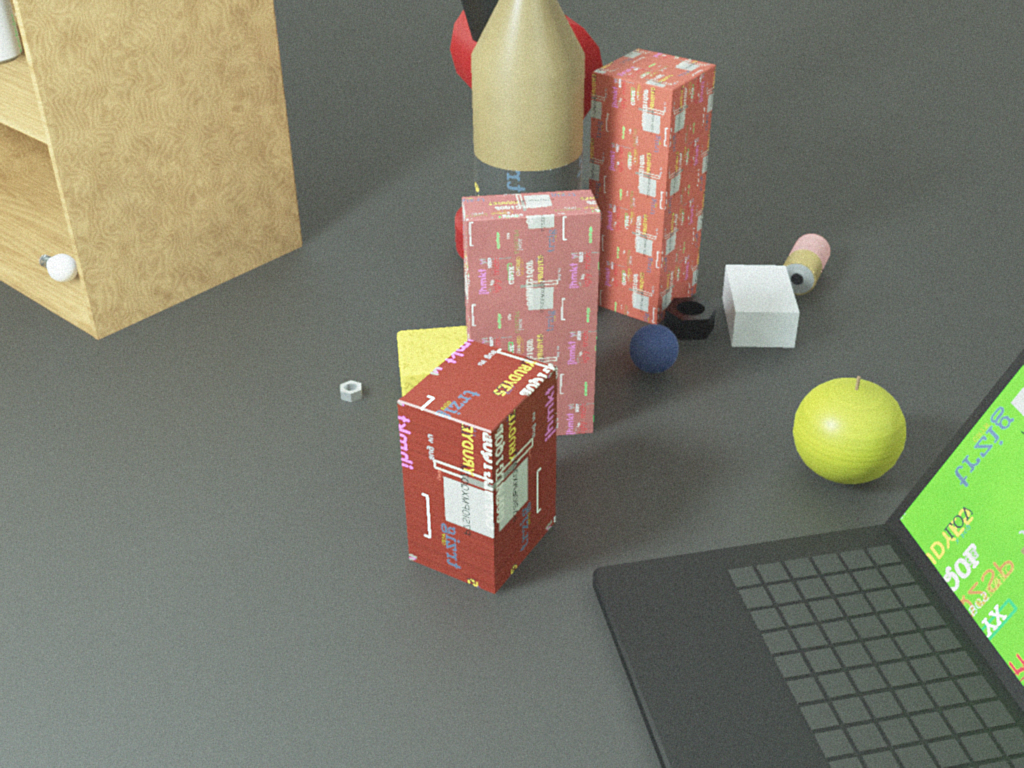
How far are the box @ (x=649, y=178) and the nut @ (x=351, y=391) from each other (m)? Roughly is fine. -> 0.30
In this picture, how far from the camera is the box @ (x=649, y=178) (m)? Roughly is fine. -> 0.96
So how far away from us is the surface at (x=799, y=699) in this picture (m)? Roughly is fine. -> 0.66
